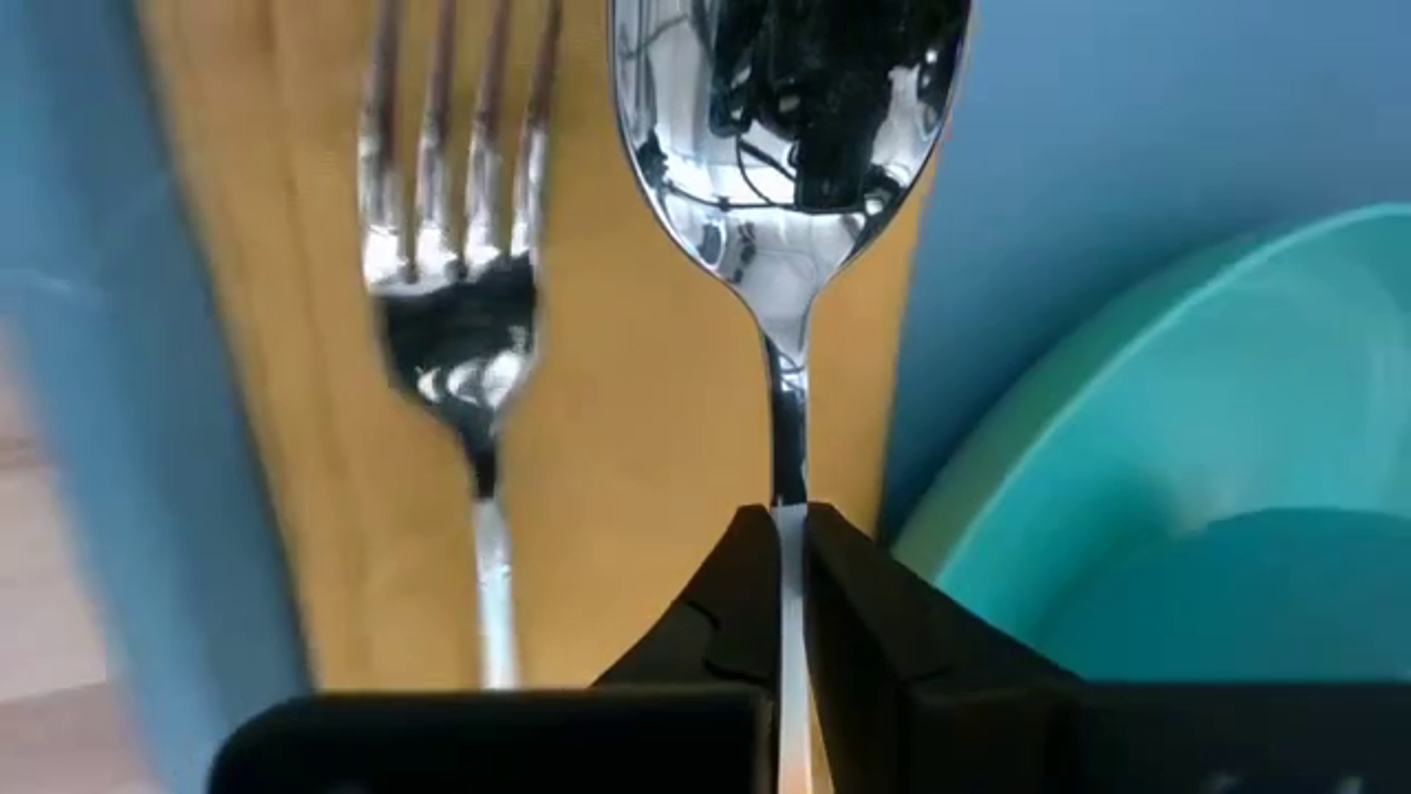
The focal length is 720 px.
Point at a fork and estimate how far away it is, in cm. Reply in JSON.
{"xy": [453, 296], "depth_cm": 11.5}
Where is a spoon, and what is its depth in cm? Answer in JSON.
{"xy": [781, 95], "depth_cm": 9.0}
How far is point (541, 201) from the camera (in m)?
0.115
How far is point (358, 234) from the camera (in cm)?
10.6
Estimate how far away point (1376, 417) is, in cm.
21.5
